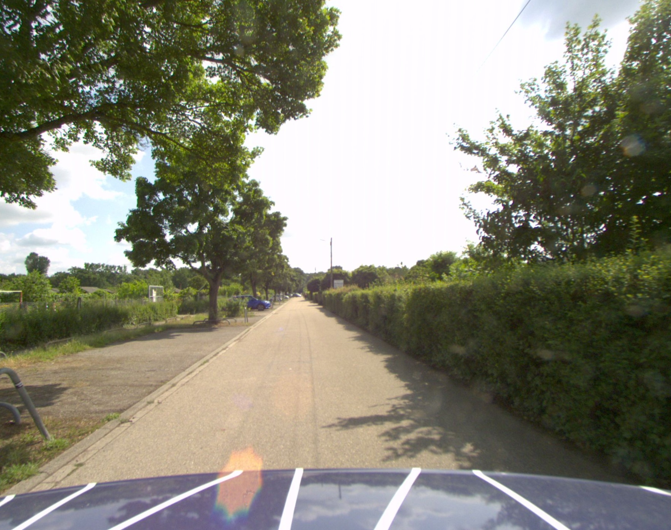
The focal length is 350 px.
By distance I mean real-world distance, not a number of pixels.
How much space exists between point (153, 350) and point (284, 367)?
16.8 feet

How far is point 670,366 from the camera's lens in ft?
9.16

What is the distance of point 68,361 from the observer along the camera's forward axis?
835 cm

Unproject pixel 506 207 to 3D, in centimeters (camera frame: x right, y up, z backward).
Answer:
(332, 110, -736)

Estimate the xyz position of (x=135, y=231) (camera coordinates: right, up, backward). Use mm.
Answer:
(-9989, 1661, -16448)

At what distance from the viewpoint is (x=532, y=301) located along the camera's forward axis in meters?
4.18

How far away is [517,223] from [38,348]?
14.5m

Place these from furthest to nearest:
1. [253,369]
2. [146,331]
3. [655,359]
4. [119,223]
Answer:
[119,223]
[146,331]
[253,369]
[655,359]

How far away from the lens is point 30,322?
10.6 metres

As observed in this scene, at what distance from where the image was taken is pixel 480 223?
6864mm

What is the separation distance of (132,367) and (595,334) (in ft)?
28.3

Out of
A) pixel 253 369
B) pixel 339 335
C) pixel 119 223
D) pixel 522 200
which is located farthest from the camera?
pixel 119 223

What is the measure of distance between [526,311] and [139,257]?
14800mm

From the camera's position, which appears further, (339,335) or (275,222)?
(275,222)

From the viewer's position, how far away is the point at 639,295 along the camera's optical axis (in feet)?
10.1

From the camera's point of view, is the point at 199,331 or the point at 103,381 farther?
the point at 199,331

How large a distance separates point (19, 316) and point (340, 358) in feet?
35.7

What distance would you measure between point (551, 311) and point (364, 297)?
37.9 ft

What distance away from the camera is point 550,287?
4.11 m

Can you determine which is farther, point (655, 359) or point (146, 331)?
point (146, 331)

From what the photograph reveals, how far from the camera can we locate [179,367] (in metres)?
7.64

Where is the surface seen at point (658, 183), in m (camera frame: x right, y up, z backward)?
(4.73, 1.17, -5.81)

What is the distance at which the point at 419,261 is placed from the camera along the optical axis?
4205 centimetres
